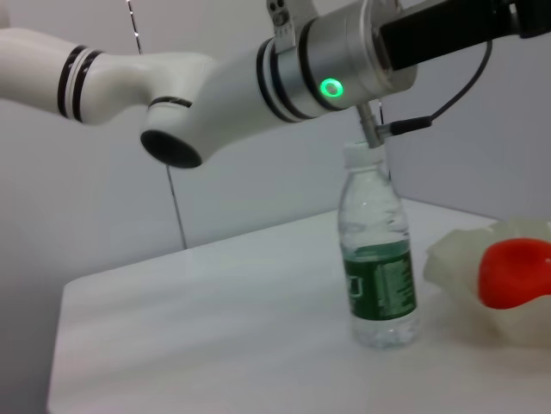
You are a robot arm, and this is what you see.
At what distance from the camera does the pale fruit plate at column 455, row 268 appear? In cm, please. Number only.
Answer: 50.6
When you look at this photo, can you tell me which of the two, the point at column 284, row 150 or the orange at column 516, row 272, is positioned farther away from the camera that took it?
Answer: point at column 284, row 150
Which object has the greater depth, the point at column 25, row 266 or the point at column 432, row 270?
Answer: point at column 25, row 266
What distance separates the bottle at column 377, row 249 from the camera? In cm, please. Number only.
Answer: 43.2
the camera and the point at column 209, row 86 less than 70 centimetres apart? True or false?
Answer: true
